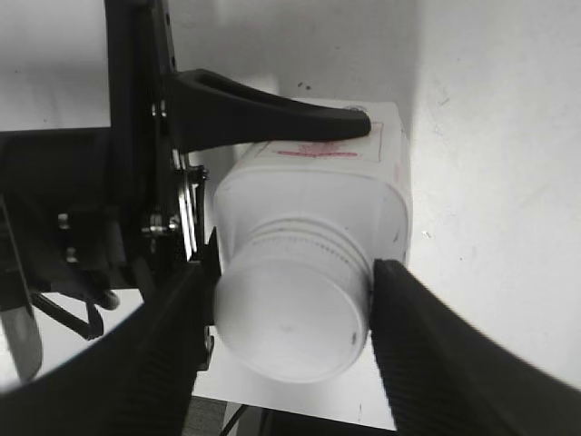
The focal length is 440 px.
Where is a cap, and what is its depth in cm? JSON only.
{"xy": [295, 313], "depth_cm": 10.9}
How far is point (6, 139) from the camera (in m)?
0.15
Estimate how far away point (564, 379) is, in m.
0.25
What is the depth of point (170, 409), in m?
0.09
